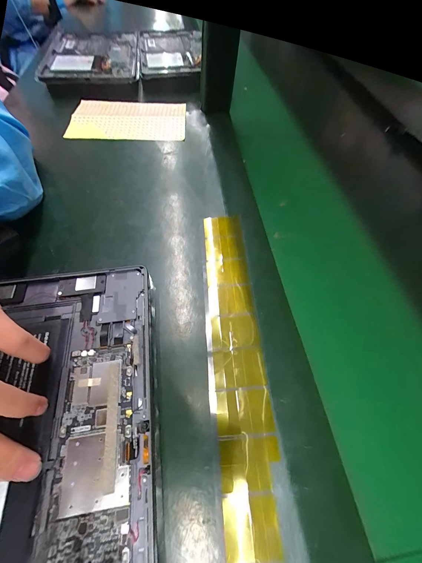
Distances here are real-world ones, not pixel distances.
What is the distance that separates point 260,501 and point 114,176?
1.244 ft

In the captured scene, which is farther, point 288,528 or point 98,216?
point 98,216

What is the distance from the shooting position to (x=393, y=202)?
780mm

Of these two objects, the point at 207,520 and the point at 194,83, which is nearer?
the point at 207,520

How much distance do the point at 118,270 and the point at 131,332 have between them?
0.200ft

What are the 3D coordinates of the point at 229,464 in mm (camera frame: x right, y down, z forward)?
(13, 128, 170)

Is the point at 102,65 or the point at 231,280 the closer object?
the point at 231,280

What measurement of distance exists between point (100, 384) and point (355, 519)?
0.189 m

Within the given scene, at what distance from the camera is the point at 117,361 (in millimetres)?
182

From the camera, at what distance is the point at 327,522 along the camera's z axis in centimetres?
15.5

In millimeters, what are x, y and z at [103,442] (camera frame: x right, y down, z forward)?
(-69, 103, 156)

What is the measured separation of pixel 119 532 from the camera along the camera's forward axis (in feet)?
0.441

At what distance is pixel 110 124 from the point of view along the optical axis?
0.414 m

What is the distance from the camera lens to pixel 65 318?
202mm

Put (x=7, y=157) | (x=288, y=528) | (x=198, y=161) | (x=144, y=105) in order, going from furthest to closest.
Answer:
(x=144, y=105) → (x=198, y=161) → (x=7, y=157) → (x=288, y=528)

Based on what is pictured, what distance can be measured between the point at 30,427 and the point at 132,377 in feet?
0.222

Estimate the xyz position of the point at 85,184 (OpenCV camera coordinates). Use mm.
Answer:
(-170, -130, 328)

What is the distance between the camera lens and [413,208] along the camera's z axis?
2.465ft

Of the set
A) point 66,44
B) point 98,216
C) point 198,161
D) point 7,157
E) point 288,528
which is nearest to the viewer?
point 288,528

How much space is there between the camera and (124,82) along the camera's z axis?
0.458 m

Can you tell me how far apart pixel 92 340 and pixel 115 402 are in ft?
0.169

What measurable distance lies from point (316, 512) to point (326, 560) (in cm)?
2.1

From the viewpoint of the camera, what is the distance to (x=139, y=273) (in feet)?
0.728
